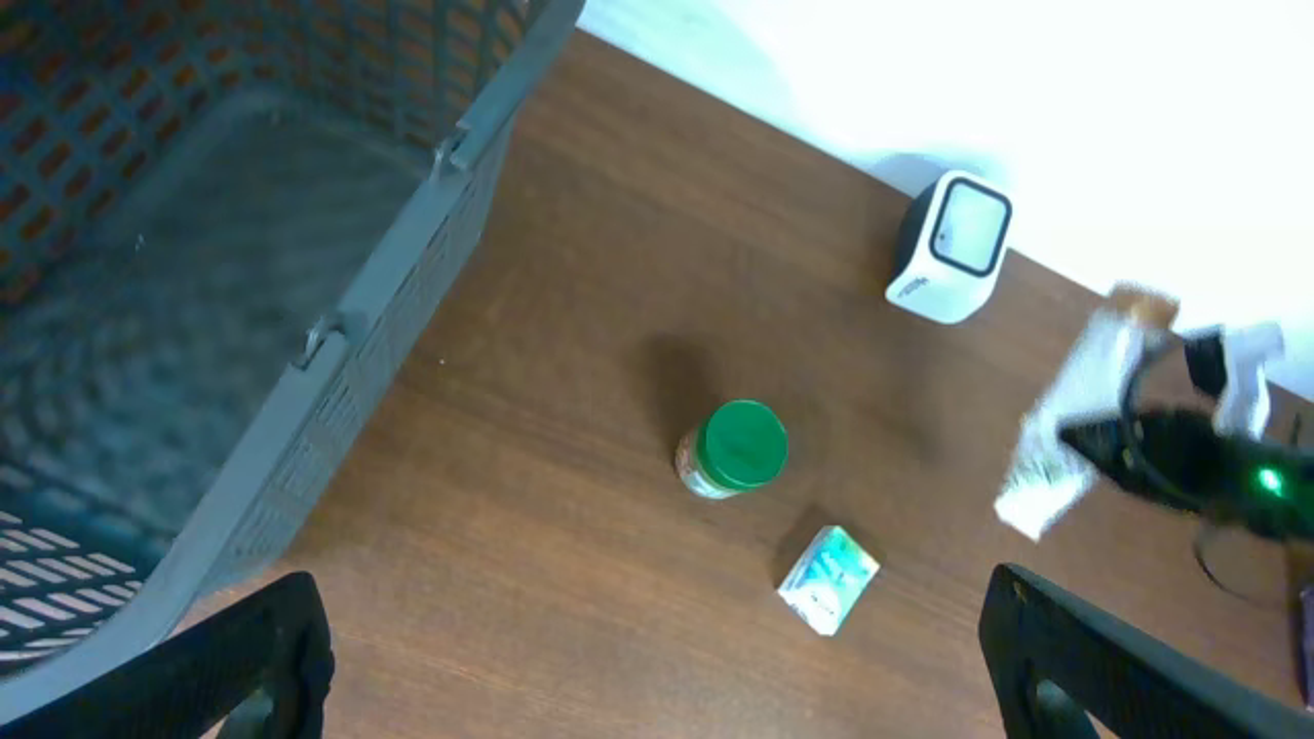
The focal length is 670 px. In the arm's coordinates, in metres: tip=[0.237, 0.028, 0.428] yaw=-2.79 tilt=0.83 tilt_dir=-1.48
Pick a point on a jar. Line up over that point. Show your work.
Jar: at (731, 452)
Spot straight below the gripper: (499, 604)
Gap right in the picture ~ 0.157 m
Gap up in the picture ~ 0.110 m
Picture right, in the arm's axes = (cos(yaw), sin(yaw)) = (cos(-2.79), sin(-2.79)) = (-0.939, -0.344)
Picture up, in the arm's axes = (-sin(yaw), cos(yaw)) = (0.344, -0.939)
Move = gap right * picture right + gap up * picture up = 0.157 * (-0.939, -0.344) + 0.110 * (0.344, -0.939) = (-0.110, -0.157) m
Goal = tip + move = (0.237, 0.028) + (-0.110, -0.157) = (0.127, -0.129) m
Length of the move = sqrt((-0.110)**2 + (-0.157)**2) = 0.192 m
Lined up already (within 0.02 m)? 0.192 >= 0.02, so no
